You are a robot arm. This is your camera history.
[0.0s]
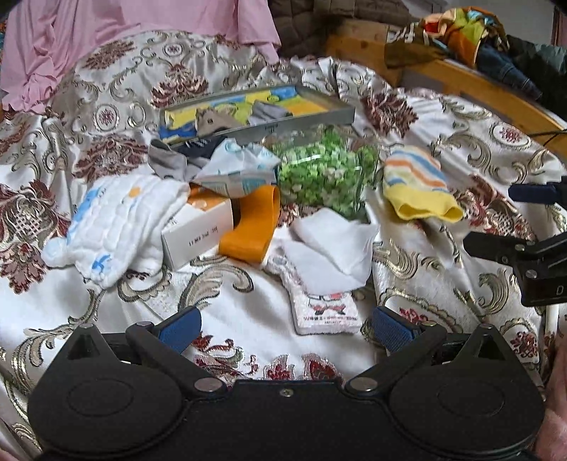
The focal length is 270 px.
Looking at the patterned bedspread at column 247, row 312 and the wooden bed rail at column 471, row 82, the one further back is the wooden bed rail.
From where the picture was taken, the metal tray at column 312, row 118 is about 43 cm away.
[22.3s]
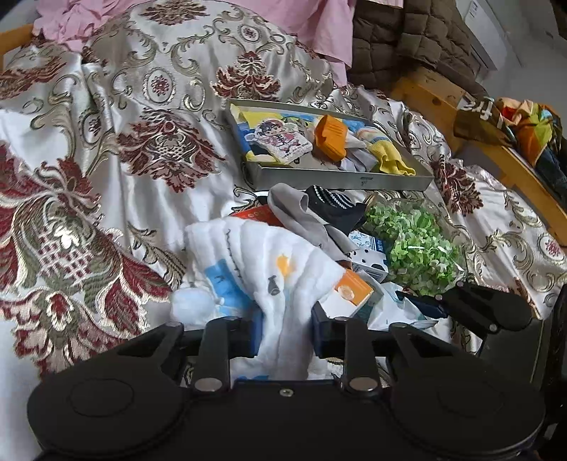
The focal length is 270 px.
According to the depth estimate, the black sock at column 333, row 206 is 23 cm from the camera.
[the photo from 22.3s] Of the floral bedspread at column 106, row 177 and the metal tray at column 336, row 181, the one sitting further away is the metal tray.
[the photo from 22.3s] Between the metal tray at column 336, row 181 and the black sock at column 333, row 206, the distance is 15 cm.
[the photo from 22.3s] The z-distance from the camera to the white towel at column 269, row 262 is 16 cm.
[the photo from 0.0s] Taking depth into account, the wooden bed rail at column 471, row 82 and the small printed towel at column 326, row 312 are 62 cm apart.
